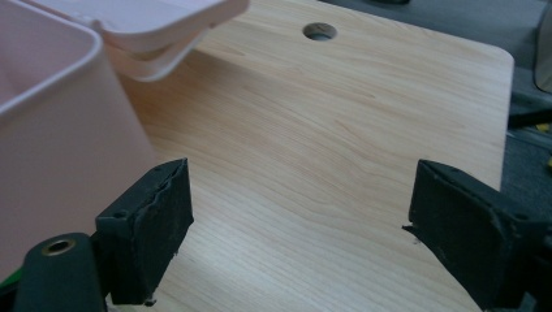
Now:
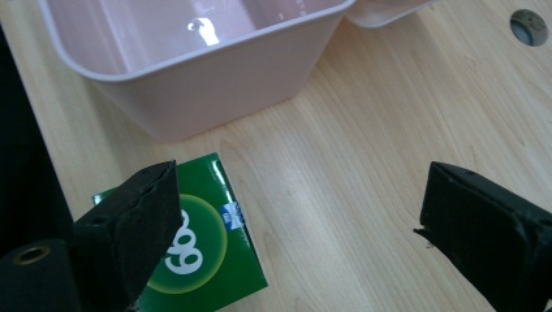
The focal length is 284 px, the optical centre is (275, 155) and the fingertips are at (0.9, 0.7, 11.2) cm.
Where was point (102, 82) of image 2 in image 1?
out of view
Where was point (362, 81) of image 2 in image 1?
[213, 127]
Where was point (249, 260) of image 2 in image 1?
out of view
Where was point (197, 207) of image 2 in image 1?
out of view
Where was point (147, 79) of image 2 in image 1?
out of view
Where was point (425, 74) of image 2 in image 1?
[264, 95]
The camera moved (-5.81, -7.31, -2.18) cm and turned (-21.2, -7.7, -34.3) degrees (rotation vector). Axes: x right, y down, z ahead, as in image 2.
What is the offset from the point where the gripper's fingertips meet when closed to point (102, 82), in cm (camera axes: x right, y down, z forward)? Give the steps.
Match in image 1: out of view, so can't triangulate
Estimated depth ~ 12.6 cm
Right of the camera = (x - centre x) * depth / focal length = (102 - 275) * 12.6 / 284 = -7.7 cm
Down from the camera = (y - centre y) * depth / focal length = (82 - 155) * 12.6 / 284 = -3.2 cm
Offset = (right, down, depth) - fingertips = (-7.7, -3.2, 12.6) - (0.9, 0.7, 11.2) = (-8.6, -3.9, 1.4) cm
Is that point where the fingertips would close? no
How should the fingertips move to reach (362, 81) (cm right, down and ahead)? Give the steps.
Match in image 1: (213, 127)
Lens distortion: small
With the camera's turn undone = (213, 127) rotated by (21.2, 7.7, 34.3) degrees = (307, -4)
Parallax in y = -4 - 81 = -85 px
Pixels from centre = -4 - 155 = -159 px
Depth = (focal length * move down - pixels from centre * move ahead) / parallax = (284 * (-7.31) - (-159) * (-2.18)) / (-85) = (-2076.04 - 346.62) / (-85) = -2422.66 / (-85) = 28.5 cm
Right of the camera ~ 8.8 cm
Down from the camera ~ -7.6 cm
Offset = (right, down, depth) - fingertips = (8.8, -7.6, 28.5) - (0.9, 0.7, 11.2) = (7.9, -8.3, 17.3) cm
Is that point where the fingertips would close? no
